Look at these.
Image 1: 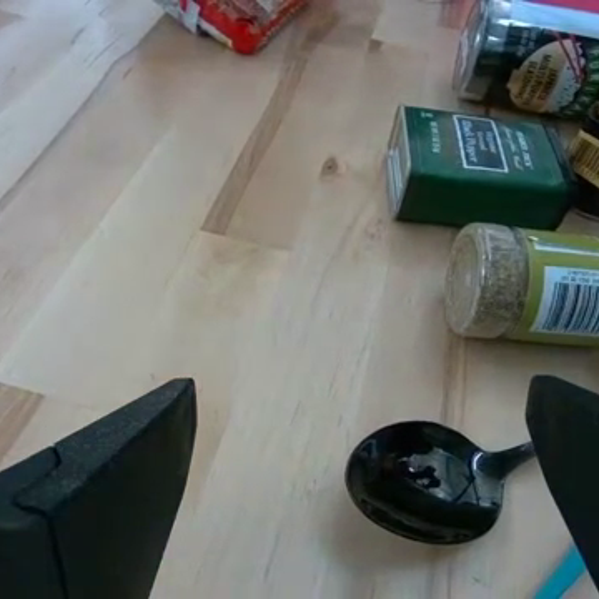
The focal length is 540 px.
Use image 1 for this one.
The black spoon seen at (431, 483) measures 1.5 inches across.
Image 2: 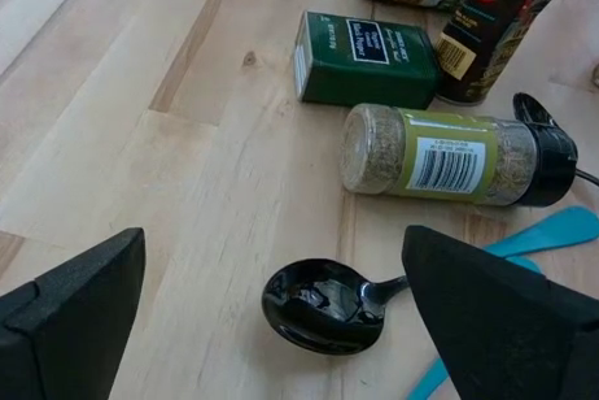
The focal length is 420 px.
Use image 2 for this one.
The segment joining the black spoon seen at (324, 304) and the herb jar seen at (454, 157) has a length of 3.7 inches.
